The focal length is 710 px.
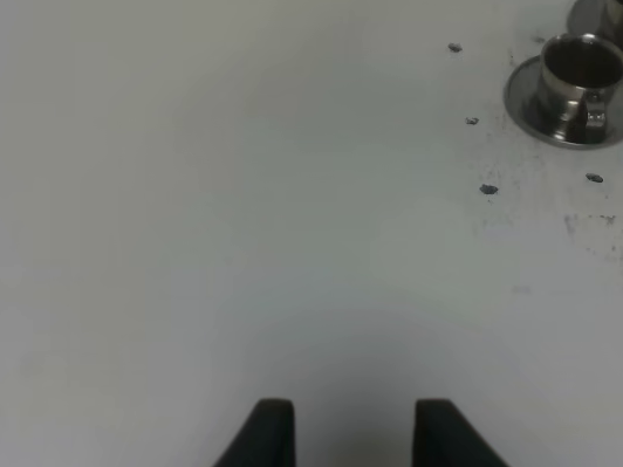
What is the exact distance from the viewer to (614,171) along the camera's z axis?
46.8 centimetres

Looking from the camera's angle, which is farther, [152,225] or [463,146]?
[463,146]

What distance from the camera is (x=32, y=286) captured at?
424mm

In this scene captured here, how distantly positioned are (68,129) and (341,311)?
23.5 centimetres

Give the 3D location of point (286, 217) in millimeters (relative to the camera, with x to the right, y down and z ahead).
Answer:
(-16, -10, 451)

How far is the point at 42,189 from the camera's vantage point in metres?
0.468

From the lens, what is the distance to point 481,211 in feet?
1.478

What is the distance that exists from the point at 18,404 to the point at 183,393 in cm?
8.5

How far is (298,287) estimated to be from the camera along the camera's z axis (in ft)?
1.378

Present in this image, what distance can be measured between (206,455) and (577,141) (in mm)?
312

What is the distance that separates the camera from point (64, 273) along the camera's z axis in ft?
1.407

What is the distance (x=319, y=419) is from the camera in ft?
1.218

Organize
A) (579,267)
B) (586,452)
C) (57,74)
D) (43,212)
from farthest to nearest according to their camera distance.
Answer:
(57,74) → (43,212) → (579,267) → (586,452)

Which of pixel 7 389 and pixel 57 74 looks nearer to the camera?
pixel 7 389

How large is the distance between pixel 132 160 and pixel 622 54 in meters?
0.334

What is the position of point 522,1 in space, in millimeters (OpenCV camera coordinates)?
(171, -187, 577)

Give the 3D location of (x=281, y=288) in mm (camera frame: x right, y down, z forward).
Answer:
(-18, 33, 420)

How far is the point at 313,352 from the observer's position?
394 mm

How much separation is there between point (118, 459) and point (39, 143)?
0.768 ft

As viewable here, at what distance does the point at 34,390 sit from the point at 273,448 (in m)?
0.322

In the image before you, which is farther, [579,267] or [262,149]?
[262,149]

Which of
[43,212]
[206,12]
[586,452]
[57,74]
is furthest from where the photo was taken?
[206,12]

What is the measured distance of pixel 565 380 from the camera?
1.246 ft
